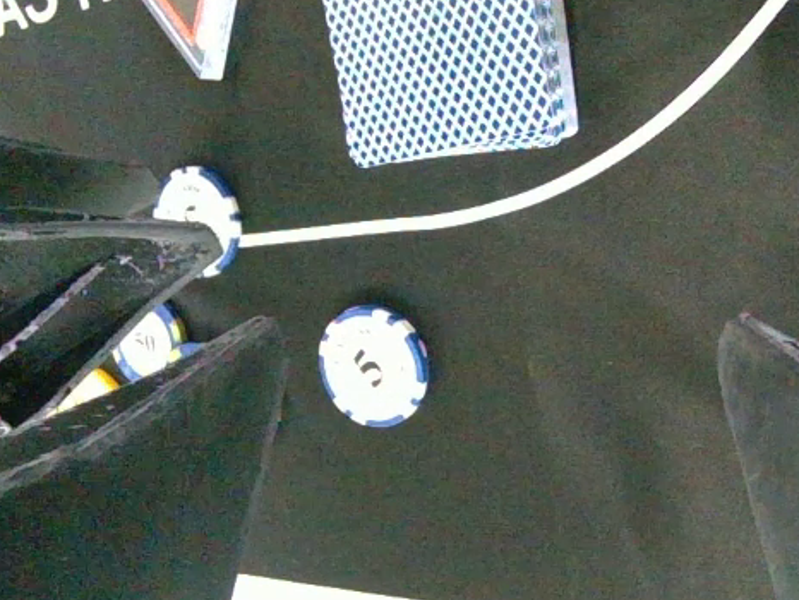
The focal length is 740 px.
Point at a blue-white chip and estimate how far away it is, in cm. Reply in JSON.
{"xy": [371, 348], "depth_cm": 24.0}
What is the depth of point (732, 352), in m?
0.140
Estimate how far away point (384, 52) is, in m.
0.208
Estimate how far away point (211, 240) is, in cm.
23.6
